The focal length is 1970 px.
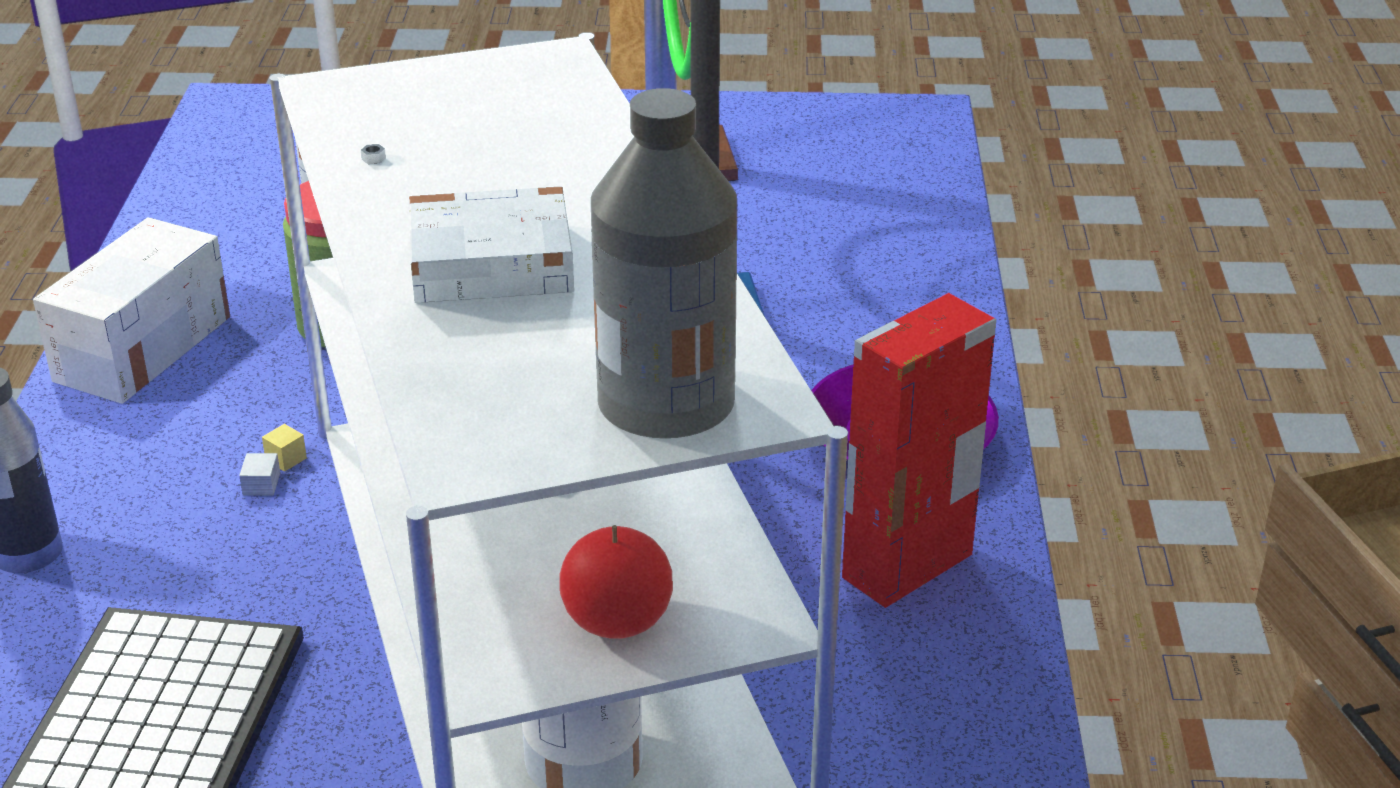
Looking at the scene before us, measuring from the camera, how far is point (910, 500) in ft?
4.112

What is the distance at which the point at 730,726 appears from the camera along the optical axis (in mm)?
1195

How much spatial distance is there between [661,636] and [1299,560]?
121.5 centimetres

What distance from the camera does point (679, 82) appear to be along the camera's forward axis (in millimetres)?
4031

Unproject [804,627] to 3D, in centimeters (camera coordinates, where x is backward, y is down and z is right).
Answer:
(-105.8, 12.5, 5.6)

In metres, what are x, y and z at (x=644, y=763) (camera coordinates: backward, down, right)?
(-1.170, 0.219, -0.033)

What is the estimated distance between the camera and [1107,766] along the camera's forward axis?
97.02 inches

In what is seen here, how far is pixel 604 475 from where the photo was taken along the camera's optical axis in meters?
0.936

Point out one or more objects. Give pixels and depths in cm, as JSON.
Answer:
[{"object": "box", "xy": [490, 244], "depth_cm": 106.0}]

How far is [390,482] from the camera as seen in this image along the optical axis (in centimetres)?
116.2

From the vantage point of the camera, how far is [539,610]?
1069 mm

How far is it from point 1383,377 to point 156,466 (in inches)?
90.33

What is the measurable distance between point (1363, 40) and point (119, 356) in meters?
3.373

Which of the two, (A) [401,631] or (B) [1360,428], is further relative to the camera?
(B) [1360,428]

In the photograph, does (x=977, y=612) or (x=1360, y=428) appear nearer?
(x=977, y=612)

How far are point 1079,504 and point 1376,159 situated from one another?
1.288 m

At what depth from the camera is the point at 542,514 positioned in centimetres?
113.7

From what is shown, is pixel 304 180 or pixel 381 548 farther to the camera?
pixel 304 180
